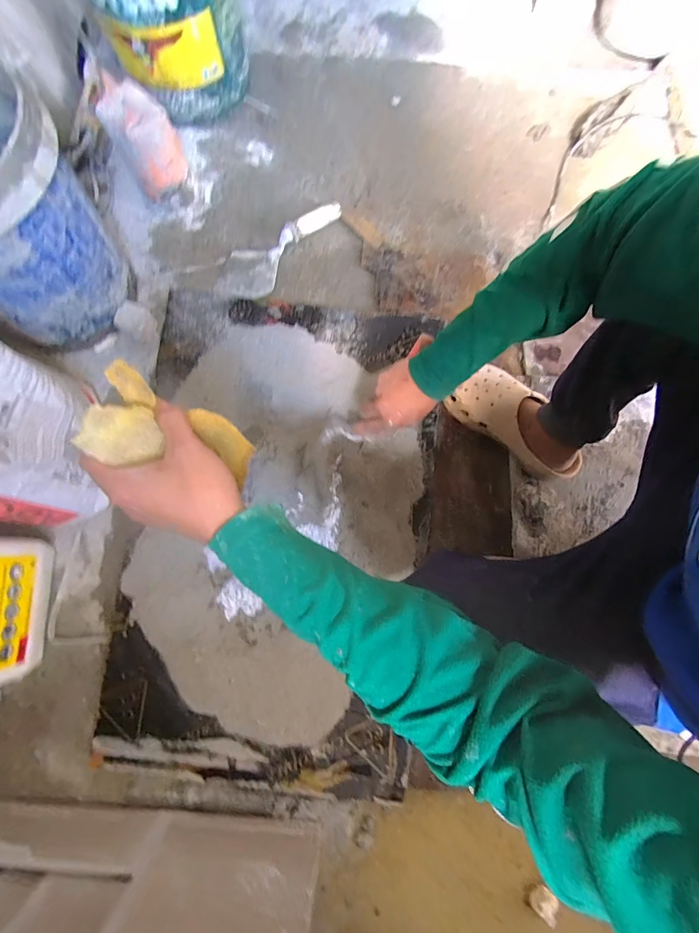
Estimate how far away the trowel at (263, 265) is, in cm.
78.2
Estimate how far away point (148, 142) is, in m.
0.658
